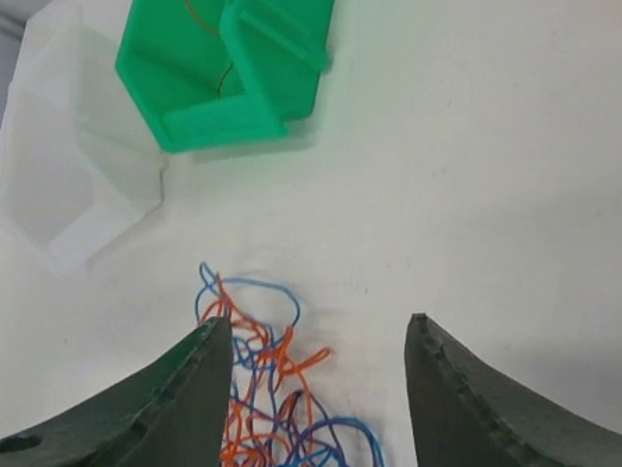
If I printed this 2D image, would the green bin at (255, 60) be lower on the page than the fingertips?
No.
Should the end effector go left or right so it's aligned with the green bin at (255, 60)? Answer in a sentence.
In the photo, the green bin is found to the left of the gripper.
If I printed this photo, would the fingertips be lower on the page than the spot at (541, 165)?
Yes.
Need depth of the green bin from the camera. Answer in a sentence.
The green bin appears at a camera distance of 32.7 centimetres.
